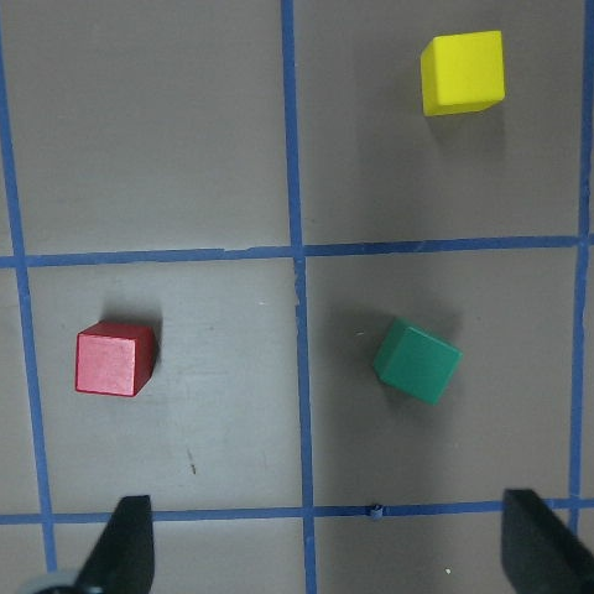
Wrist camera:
Question: Required end-effector translation to the yellow block seen at (464,72)?
Answer: 0.121 m to the right, 0.192 m up and 0.281 m forward from the fingertips.

Question: After a 0.7 m push forward along its pointing axis, is the end effector still shy of the red block seen at (113,359)? Reply YES or NO.
Answer: NO

Question: How far left/right must the TCP travel to sit in line with the green block seen at (417,359)?
Answer: 0.094 m to the right, more or less.

Question: How far ahead along the tool axis is the green block seen at (417,359) from the TCP?
Answer: About 0.287 m.

Question: How far should the hand move laterally to line up with the red block seen at (113,359)?
Answer: 0.145 m to the left, approximately.

